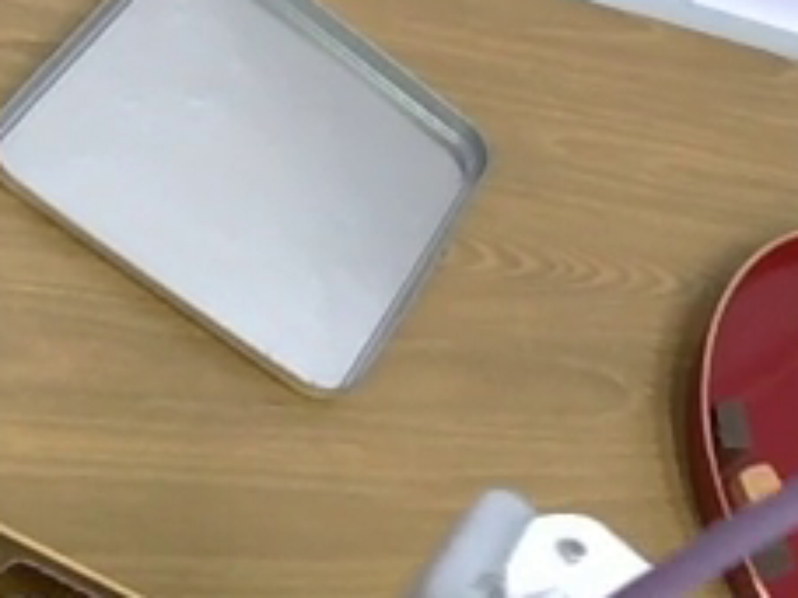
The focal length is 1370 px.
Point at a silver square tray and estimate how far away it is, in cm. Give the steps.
Position in the image: (215, 134)
Endpoints: (79, 31), (422, 280)
Size in pixels = √((422 - 79)² + (280 - 31)²) = 424 px
Actual size ≈ 18.9 cm
Distance from the camera = focal length · actual size / size in pixels = 1370 · 18.9 / 424 = 61.1 cm
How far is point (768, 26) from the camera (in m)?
0.87
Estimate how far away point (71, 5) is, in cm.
61.1
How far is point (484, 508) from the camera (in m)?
0.28
